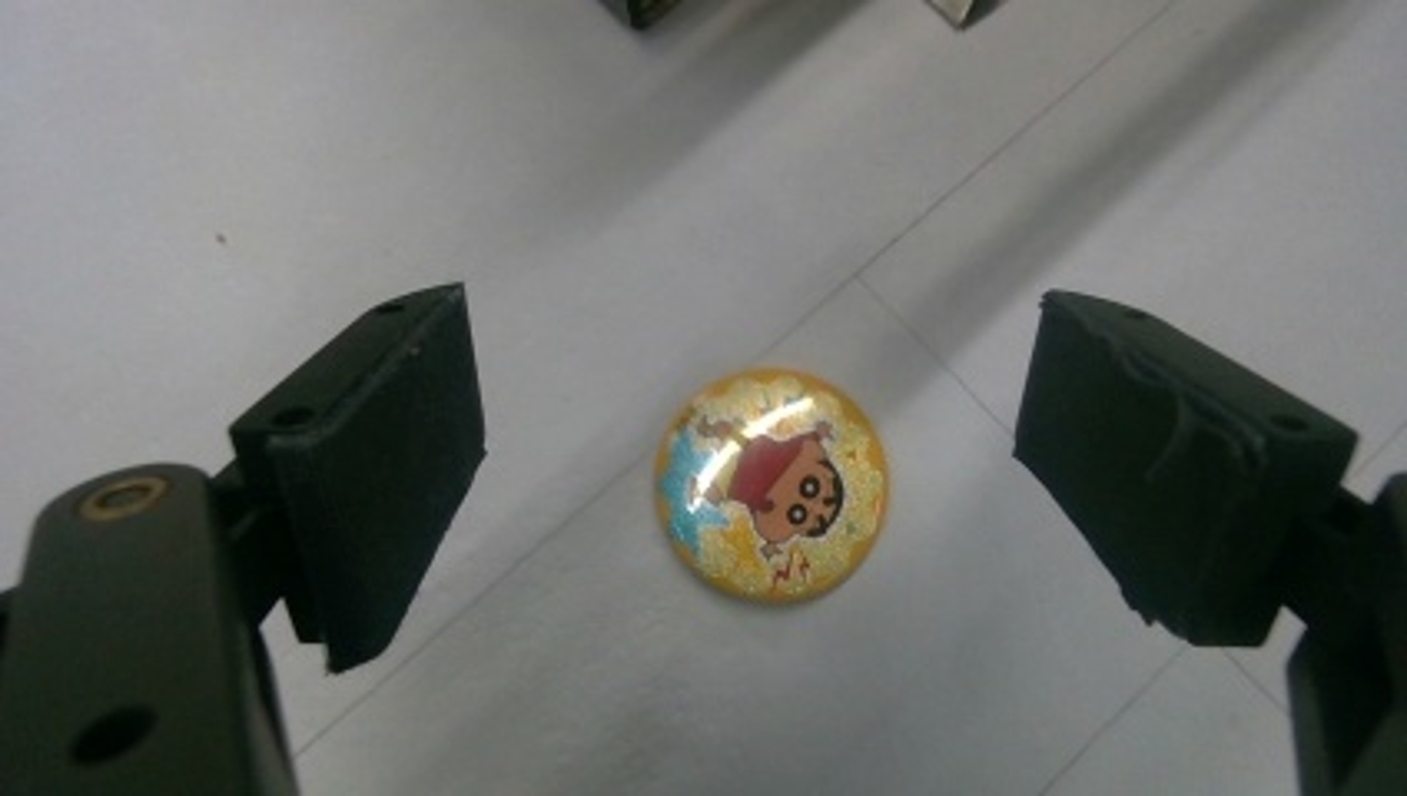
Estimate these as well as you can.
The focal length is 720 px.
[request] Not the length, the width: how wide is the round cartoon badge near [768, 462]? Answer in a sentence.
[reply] The physical width of the round cartoon badge near [768, 462] comes out to 0.04 metres.
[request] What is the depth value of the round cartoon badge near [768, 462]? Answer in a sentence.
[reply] Relative to the camera, the round cartoon badge near [768, 462] sits at a depth of 0.14 metres.
